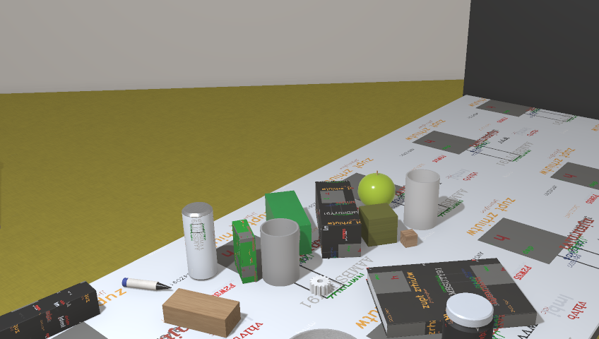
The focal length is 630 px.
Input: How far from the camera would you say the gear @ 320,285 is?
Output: around 107.1 centimeters
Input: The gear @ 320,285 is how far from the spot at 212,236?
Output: around 20.6 centimeters
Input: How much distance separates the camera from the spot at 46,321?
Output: around 97.8 centimeters
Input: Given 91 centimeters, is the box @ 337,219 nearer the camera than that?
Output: nope
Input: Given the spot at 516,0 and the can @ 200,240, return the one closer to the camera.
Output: the can @ 200,240
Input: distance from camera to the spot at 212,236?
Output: around 110.6 centimeters
